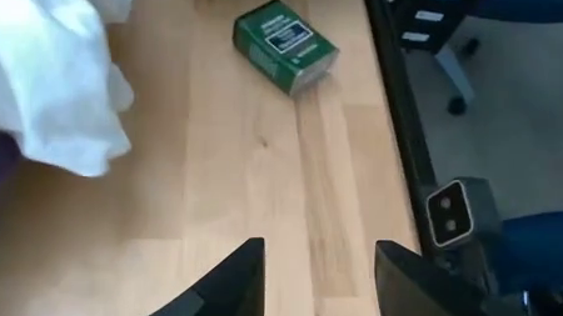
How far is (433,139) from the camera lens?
1.478 meters

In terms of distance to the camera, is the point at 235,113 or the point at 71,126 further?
the point at 235,113

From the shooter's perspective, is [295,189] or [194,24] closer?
[295,189]

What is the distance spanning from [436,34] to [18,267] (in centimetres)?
68.2

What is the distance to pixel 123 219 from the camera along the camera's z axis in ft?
0.939

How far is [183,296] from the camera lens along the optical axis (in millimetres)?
70

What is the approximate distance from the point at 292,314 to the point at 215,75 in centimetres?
21.9

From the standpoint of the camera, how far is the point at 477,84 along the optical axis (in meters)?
1.695

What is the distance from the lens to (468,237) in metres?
0.287

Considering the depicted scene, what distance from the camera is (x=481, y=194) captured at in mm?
295

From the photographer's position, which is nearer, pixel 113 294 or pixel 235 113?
pixel 113 294

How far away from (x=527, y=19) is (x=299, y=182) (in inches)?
45.17

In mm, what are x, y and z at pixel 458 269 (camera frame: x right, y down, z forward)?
(136, 86, 307)

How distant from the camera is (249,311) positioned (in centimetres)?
7.8

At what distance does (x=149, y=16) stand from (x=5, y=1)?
0.212 m

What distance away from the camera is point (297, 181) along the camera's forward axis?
336 millimetres

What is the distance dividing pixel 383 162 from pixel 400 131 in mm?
41

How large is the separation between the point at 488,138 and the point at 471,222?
142.0 cm

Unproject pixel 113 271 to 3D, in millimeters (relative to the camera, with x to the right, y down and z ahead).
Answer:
(-114, 77, 266)

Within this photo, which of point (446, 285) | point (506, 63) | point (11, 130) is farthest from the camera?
point (506, 63)

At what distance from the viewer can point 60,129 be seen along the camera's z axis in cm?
20.6

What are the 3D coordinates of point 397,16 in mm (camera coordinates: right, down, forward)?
(184, -225, 666)

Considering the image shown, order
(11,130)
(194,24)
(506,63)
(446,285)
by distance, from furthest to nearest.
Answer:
(506,63) → (194,24) → (11,130) → (446,285)
